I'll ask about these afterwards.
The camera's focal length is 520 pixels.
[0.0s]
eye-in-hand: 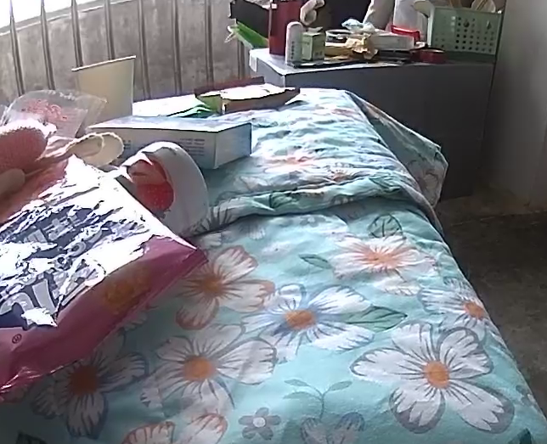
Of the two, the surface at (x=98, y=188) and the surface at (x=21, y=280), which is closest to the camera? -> the surface at (x=21, y=280)
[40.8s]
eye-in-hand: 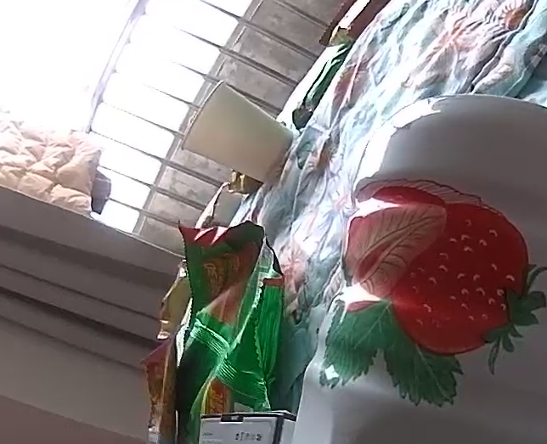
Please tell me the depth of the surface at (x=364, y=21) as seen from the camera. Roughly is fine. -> approximately 0.40m
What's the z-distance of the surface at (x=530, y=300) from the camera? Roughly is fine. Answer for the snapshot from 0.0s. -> approximately 1.03m
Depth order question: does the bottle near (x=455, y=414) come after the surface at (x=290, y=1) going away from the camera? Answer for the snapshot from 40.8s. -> nope
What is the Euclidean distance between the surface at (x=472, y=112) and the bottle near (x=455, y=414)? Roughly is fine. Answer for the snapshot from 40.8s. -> approximately 0.05m
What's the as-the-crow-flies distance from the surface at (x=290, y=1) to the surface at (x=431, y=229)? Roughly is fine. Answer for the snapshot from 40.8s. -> approximately 2.32m
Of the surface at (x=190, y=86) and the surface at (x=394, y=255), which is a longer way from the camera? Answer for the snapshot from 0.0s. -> the surface at (x=190, y=86)
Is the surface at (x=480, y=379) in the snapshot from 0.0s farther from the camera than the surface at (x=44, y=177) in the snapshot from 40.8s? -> nope
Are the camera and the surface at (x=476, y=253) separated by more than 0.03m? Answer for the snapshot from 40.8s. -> yep
